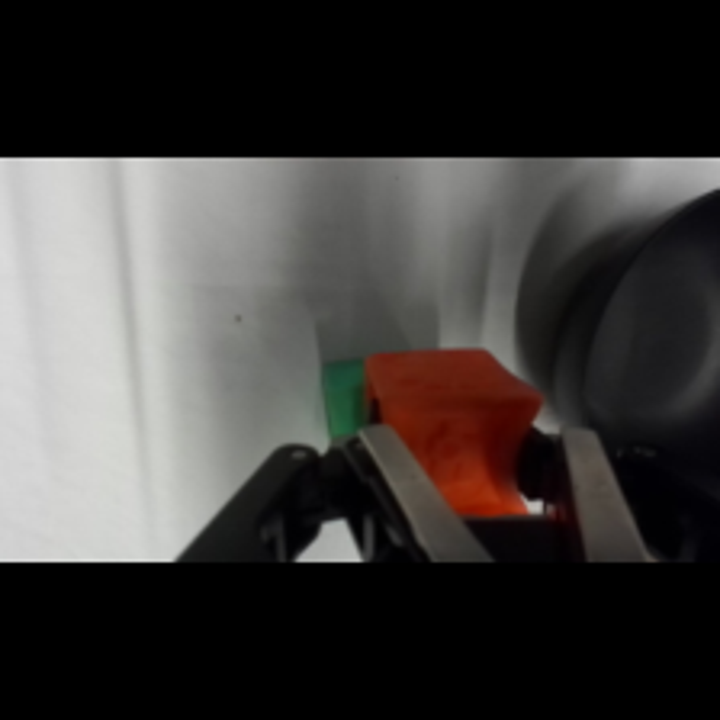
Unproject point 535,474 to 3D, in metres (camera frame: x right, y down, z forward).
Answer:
(0.057, 0.036, 0.128)

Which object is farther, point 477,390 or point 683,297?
point 683,297

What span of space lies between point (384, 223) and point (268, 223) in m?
0.063

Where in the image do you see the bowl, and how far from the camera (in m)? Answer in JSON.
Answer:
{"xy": [634, 329], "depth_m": 0.245}

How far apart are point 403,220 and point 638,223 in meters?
0.145

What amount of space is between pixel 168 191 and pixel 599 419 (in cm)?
28.5

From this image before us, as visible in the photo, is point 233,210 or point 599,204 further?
point 599,204

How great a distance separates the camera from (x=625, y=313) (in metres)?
0.242

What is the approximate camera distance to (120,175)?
19.7cm

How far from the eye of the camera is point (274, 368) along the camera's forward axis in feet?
0.741

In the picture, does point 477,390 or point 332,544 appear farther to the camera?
point 332,544

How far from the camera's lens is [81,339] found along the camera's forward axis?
0.210 m

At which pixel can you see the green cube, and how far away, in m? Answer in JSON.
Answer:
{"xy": [342, 400], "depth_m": 0.177}

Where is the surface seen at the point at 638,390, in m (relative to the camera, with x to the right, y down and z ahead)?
(0.180, 0.017, 0.253)

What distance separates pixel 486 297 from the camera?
0.233 metres

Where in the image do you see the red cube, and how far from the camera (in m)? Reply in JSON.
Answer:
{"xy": [445, 422], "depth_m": 0.126}

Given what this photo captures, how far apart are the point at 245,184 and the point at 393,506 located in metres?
0.186

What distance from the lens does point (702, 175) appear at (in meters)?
0.234

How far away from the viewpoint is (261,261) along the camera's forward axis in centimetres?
21.3

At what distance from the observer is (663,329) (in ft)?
0.812
